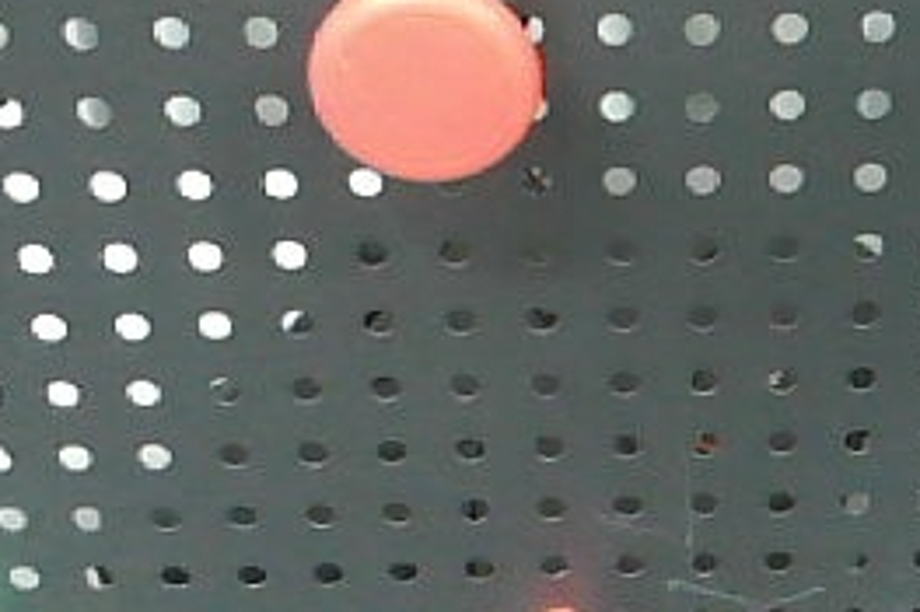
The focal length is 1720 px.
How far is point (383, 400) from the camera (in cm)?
34.4
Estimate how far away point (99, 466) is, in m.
0.35
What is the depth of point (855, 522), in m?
0.36
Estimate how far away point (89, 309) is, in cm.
33.3
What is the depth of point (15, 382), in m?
0.34
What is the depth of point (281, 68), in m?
0.31
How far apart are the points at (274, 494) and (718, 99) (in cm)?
12.8
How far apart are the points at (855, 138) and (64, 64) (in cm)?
14.4
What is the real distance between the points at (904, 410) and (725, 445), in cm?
3.7
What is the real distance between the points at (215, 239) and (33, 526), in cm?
8.6
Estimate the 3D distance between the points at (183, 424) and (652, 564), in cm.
10.1
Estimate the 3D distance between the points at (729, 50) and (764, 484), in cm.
10.0
